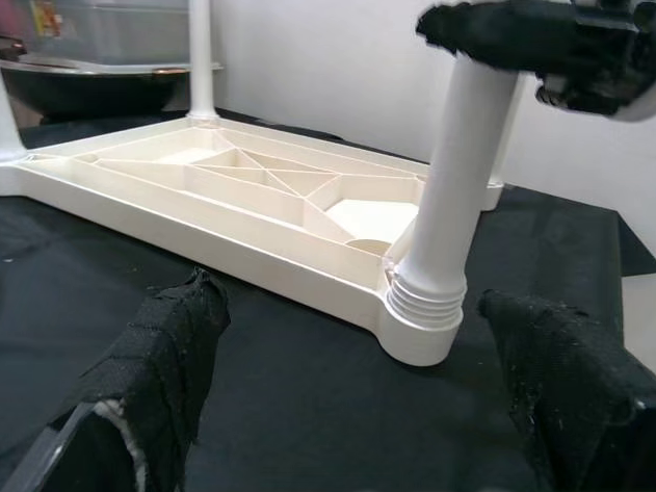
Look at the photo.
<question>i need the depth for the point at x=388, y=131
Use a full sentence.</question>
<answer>The point at x=388, y=131 is at a depth of 74.1 cm.</answer>
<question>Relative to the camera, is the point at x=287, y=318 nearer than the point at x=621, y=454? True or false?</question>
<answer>False</answer>
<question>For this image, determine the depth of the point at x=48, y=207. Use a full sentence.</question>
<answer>By my estimate, the point at x=48, y=207 is 40.3 cm from the camera.</answer>
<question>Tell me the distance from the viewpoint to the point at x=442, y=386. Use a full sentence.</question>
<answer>The camera is separated from the point at x=442, y=386 by 24.5 cm.</answer>
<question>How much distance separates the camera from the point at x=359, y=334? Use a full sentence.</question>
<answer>The distance from the camera to the point at x=359, y=334 comes out to 28.0 cm.</answer>
